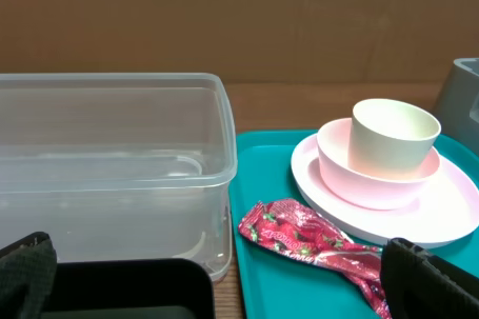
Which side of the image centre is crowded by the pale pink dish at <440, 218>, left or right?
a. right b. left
a. right
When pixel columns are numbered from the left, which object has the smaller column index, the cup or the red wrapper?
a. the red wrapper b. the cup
a. the red wrapper
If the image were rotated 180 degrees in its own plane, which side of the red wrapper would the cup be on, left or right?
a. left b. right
a. left
